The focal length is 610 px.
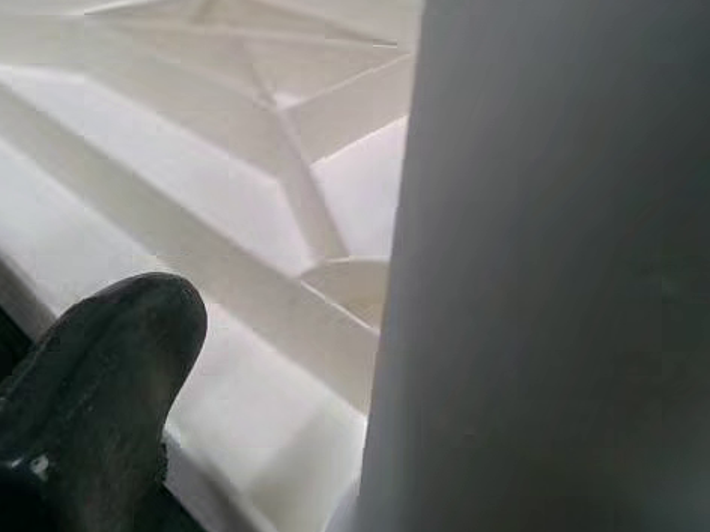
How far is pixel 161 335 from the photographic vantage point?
0.263 feet

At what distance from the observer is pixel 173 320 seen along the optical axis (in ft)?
0.28

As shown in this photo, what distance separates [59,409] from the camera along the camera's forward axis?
2.39 inches

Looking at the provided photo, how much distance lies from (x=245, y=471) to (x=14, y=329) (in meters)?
0.09

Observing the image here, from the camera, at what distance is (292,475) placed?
0.11m

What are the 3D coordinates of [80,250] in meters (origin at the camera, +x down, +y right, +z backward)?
(-0.004, -0.078, -0.168)

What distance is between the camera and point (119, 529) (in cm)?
6.8

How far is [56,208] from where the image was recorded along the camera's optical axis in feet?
0.61

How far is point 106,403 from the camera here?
6.6 cm

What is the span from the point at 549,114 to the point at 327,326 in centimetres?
9.6

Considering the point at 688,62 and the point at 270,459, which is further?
the point at 270,459

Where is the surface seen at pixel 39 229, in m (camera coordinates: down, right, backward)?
(-0.011, -0.095, -0.177)

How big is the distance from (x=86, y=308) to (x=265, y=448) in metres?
0.05

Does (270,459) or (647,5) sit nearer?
(647,5)

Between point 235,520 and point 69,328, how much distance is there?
0.177 ft

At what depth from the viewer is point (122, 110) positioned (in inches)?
9.45

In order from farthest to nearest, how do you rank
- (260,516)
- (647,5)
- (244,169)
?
(244,169)
(260,516)
(647,5)

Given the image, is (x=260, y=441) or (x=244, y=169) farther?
(x=244, y=169)

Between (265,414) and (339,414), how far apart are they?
15 mm

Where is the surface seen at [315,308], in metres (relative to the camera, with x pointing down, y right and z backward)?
(0.010, -0.009, -0.139)

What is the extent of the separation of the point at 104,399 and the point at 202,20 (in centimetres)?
29.5

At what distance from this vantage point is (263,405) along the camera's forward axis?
125 millimetres

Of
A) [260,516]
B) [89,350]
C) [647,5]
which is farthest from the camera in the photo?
[260,516]
